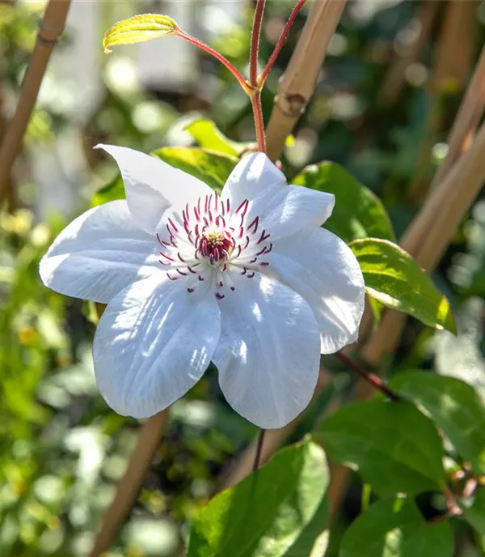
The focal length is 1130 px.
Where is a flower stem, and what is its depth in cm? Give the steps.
Position in the image: (217, 57)
Opposite edges: (180, 29), (250, 87)
Size in pixels = √((250 - 180)² + (87 - 29)²) = 91 px
Real size ≈ 3.6 cm
Distance from the camera = focal length × real size / size in pixels = 1130 × 3.6 / 91 = 44.7 cm
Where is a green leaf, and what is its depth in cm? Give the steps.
Position in the image: (385, 445)
Opposite edges: (326, 419), (444, 471)
Size in pixels = √((444 - 326)² + (471 - 419)²) = 129 px
Real size ≈ 6.2 cm
Distance from the camera = focal length × real size / size in pixels = 1130 × 6.2 / 129 = 54.3 cm
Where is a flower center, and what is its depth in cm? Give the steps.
Position in the image: (213, 244)
Opposite edges: (160, 248), (269, 240)
Size in pixels = √((269 - 160)² + (248 - 240)²) = 109 px
Real size ≈ 4.6 cm
Distance from the camera = focal length × real size / size in pixels = 1130 × 4.6 / 109 = 47.7 cm
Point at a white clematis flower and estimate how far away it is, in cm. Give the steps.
Position in the image: (210, 287)
Opposite edges: (45, 255), (358, 318)
Size in pixels = √((358 - 45)² + (318 - 255)²) = 319 px
Real size ≈ 12.8 cm
Distance from the camera = focal length × real size / size in pixels = 1130 × 12.8 / 319 = 45.3 cm
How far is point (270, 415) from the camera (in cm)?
43.2
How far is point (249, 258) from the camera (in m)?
0.473
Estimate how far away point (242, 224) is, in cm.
46.8
